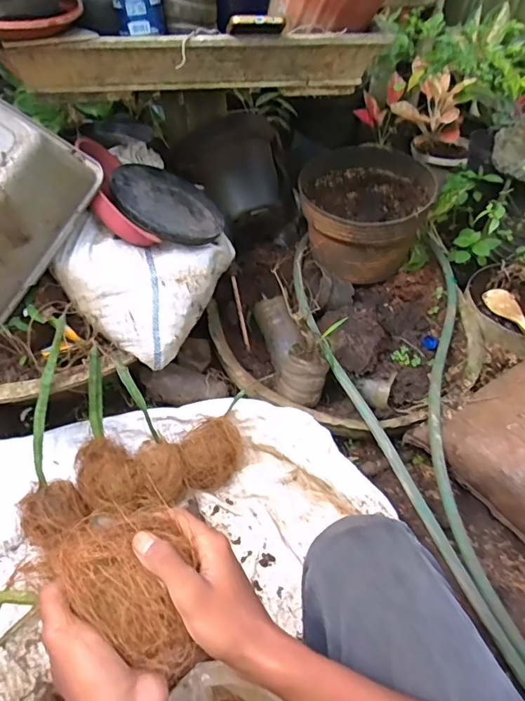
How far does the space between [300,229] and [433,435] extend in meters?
0.60

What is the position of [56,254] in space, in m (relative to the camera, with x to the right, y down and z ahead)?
(-0.317, -0.147, 0.740)

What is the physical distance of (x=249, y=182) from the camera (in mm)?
1044

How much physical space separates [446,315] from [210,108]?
70.9cm

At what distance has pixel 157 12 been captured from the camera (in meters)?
0.65

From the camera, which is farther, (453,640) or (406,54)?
(406,54)

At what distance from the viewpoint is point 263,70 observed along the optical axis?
0.72m

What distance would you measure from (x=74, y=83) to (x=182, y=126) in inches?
17.26

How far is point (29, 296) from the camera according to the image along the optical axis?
74.1cm

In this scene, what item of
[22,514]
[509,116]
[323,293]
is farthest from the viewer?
[509,116]

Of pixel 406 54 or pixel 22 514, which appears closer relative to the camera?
pixel 22 514

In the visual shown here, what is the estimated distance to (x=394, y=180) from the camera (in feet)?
3.58

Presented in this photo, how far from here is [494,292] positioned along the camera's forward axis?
3.563 feet

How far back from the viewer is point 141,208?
768mm

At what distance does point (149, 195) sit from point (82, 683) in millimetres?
692

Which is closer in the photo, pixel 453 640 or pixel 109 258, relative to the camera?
pixel 453 640

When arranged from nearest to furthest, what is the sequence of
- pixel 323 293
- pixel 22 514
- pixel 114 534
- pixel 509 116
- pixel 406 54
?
pixel 114 534, pixel 22 514, pixel 323 293, pixel 509 116, pixel 406 54

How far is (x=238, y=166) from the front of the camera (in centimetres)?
103.7

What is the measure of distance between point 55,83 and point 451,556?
914 millimetres

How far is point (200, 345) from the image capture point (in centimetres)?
97.9

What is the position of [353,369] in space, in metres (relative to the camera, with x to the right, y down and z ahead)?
(0.176, 0.037, 0.934)

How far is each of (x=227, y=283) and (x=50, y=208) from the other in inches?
16.43

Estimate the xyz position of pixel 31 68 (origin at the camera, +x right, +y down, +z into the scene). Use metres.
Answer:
(-0.321, -0.391, 0.668)
